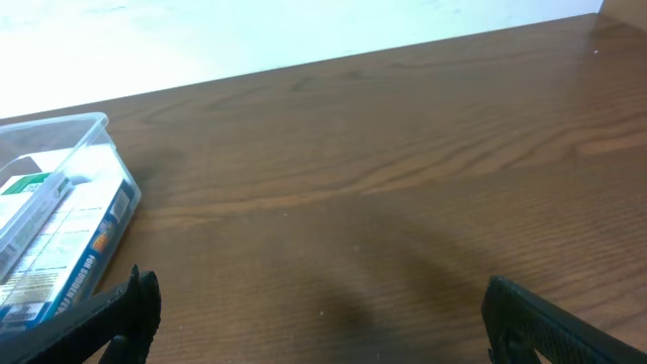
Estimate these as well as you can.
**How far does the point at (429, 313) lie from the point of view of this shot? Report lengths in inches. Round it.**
Approximately 9in.

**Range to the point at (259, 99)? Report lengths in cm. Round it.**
51cm, roughly.

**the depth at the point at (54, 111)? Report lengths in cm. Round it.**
Somewhere near 58cm.

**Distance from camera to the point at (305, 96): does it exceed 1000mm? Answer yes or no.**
no

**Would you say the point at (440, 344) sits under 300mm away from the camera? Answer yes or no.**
yes

